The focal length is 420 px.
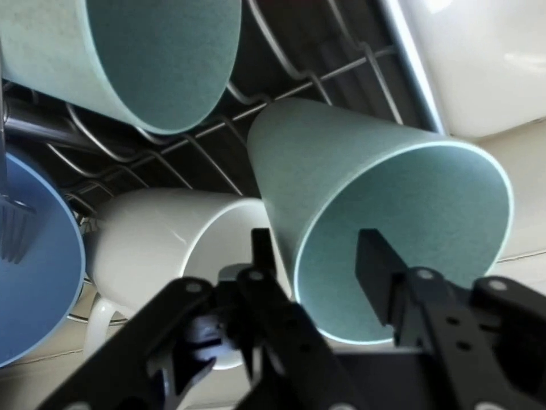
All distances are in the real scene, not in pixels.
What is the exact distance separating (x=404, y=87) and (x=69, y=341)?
442mm

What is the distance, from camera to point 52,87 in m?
0.143

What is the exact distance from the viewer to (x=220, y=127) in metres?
0.262

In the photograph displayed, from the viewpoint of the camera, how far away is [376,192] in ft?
0.721

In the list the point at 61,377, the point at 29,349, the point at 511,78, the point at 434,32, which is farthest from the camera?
the point at 61,377

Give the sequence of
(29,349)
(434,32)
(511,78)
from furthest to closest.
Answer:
(511,78) > (434,32) > (29,349)

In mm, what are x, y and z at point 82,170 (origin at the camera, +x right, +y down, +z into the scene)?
(-131, -24, 278)

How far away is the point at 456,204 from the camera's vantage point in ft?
0.587

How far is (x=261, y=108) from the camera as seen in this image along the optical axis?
0.819 ft

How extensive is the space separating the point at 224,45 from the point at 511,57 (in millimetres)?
181

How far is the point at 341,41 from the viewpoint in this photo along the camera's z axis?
22.6 cm

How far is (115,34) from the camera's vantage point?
17.5cm

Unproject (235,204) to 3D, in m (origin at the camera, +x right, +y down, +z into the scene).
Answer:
(-0.020, 0.000, 0.217)

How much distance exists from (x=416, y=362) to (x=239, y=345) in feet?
0.163

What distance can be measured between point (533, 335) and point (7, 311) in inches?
10.56

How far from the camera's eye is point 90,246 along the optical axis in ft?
0.834

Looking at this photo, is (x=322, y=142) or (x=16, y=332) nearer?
(x=322, y=142)

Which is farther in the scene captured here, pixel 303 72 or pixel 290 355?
pixel 303 72

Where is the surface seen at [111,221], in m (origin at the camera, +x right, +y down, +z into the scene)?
(-0.100, 0.010, 0.251)

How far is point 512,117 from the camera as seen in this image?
0.971ft

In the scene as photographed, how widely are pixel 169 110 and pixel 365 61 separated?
0.406 feet

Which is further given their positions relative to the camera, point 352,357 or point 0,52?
point 0,52

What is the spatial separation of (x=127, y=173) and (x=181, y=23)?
0.139 m
